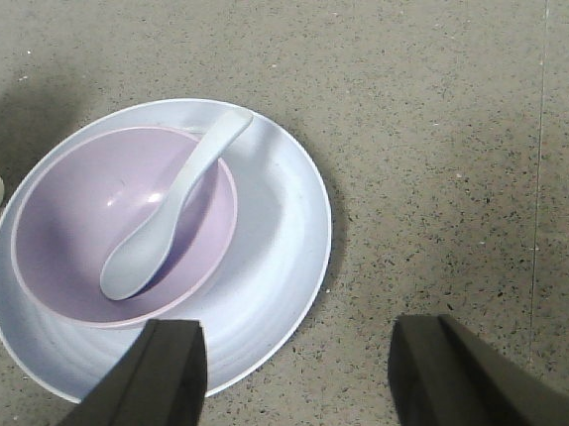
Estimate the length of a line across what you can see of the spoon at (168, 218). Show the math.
True size ≈ 15.0 cm
Endpoints: (107, 295), (251, 114)
Apparent size = sqrt((251 - 107)^2 + (295 - 114)^2) = 231 px
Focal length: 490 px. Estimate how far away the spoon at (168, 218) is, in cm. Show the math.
Distance from the camera = focal length * true size / apparent size = 490 * 15.0 / 231 = 31.8 cm
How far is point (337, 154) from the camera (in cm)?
38.1
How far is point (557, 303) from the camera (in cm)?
31.4
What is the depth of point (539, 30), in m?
0.434
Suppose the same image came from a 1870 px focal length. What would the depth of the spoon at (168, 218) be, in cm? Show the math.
Distance from the camera = focal length * true size / apparent size = 1870 * 15.0 / 231 = 121.4 cm
